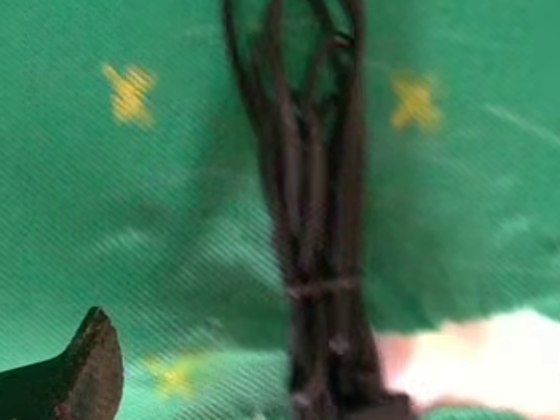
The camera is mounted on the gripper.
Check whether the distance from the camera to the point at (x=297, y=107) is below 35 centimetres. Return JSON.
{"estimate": true}
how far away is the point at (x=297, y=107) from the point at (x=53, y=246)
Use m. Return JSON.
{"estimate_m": 0.070}
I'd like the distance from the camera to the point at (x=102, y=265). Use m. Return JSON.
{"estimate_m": 0.174}
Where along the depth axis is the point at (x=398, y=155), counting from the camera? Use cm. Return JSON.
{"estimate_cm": 16.9}
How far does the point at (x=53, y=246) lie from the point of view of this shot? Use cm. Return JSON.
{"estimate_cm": 17.5}
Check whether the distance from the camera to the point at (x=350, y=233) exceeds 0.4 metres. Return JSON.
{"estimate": false}
